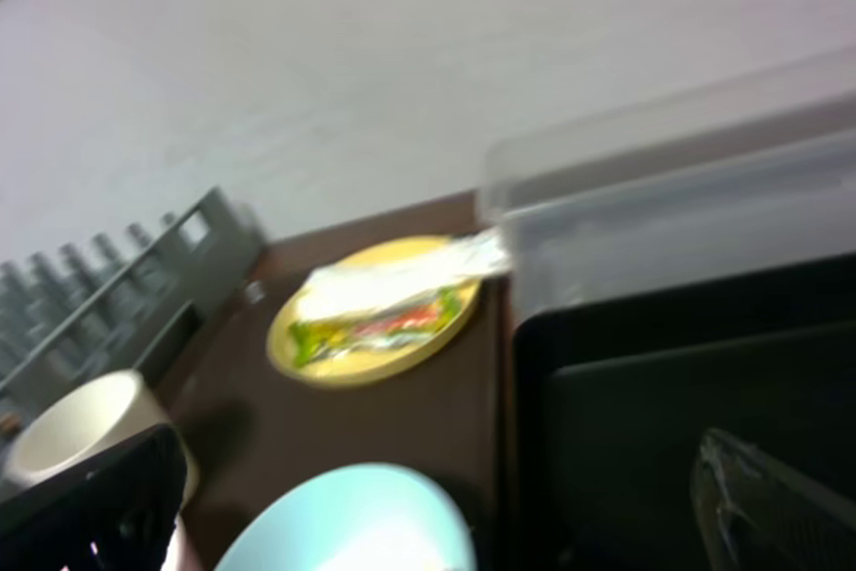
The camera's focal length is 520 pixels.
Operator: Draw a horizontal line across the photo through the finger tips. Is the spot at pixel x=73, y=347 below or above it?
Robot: above
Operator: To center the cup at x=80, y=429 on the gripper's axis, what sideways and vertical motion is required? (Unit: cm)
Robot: left: 21.7 cm; down: 14.1 cm
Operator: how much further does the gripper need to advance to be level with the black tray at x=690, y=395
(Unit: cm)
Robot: approximately 15.7 cm
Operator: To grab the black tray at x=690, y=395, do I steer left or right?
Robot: right
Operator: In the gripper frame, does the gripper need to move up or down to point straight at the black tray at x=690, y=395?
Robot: down
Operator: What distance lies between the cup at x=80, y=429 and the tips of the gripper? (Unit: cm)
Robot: approximately 31.3 cm
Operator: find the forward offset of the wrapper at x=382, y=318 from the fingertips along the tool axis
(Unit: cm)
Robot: approximately 30.1 cm
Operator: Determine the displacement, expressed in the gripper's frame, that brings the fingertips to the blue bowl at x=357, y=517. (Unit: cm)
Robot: left: 3.8 cm; down: 14.4 cm; forward: 11.4 cm
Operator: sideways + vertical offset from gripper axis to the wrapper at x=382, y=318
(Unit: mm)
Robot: left: 42 mm; down: 131 mm
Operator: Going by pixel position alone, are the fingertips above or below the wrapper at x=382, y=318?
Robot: below
